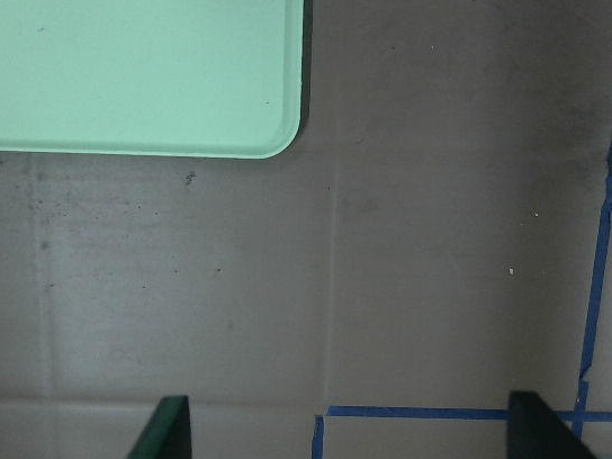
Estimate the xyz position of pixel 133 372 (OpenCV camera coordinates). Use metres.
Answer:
(-0.154, 0.128, 0.471)

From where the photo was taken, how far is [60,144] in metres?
0.43

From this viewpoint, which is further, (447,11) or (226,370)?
(226,370)

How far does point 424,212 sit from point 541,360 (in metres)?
0.17

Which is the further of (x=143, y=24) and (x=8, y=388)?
(x=8, y=388)

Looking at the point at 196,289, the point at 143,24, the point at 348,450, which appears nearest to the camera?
the point at 143,24

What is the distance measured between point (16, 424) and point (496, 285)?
1.478ft

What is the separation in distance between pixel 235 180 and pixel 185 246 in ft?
0.24

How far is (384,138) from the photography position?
431mm

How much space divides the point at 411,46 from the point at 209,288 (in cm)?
26.2

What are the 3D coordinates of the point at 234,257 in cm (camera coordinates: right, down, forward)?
(-6.1, 2.4, 45.0)

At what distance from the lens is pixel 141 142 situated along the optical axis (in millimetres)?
429

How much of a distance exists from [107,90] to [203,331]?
8.57 inches

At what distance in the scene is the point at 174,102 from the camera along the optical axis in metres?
0.42

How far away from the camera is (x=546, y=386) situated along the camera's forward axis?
1.553 ft

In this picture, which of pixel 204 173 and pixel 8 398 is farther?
pixel 8 398

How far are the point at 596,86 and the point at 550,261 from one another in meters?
0.15

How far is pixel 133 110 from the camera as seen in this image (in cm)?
42.4

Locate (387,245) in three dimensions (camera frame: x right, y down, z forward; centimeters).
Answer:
(7.0, 1.4, 44.8)

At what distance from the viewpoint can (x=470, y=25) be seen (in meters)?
0.41

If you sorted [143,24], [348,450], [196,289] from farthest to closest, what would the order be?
[348,450], [196,289], [143,24]

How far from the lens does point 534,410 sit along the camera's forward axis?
0.435ft

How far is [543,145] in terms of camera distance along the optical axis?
432mm
